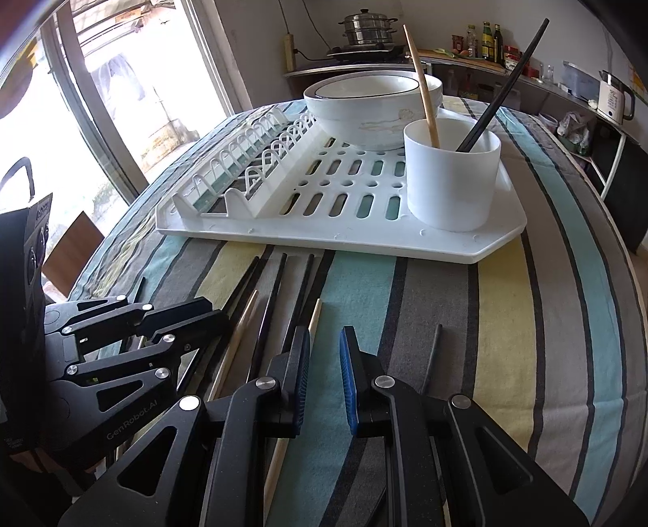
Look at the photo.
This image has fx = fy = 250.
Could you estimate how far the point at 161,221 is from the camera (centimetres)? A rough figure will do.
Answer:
24 centimetres
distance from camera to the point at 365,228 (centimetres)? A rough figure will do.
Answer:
17 centimetres
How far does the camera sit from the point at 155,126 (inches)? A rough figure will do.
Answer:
94 inches
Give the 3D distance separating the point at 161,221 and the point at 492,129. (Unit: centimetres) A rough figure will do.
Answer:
47 centimetres
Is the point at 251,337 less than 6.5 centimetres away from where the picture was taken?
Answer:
no
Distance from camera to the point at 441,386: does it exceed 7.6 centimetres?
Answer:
yes
